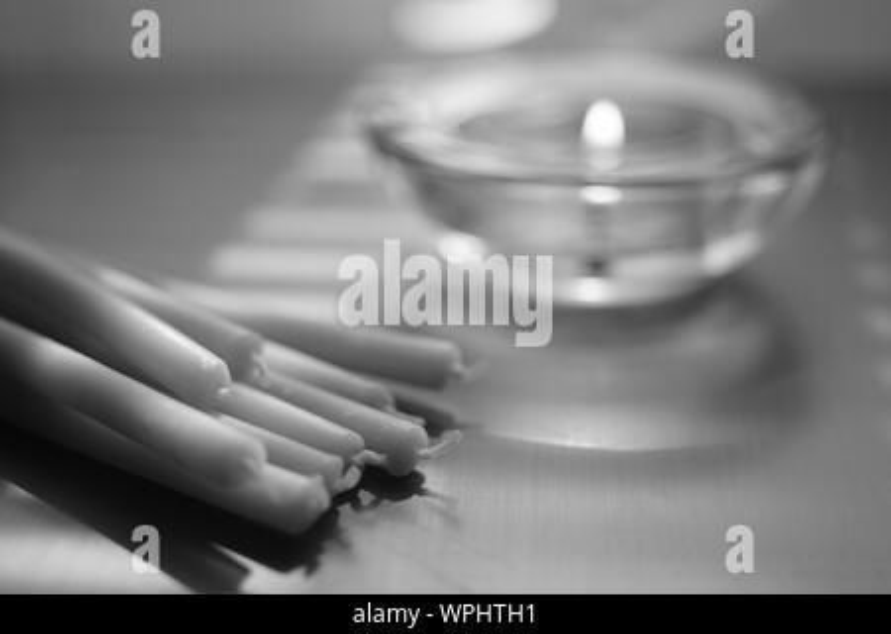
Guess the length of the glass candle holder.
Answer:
Approx. 8.9 cm
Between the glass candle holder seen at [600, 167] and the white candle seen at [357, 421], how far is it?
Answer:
Approx. 9.4 cm
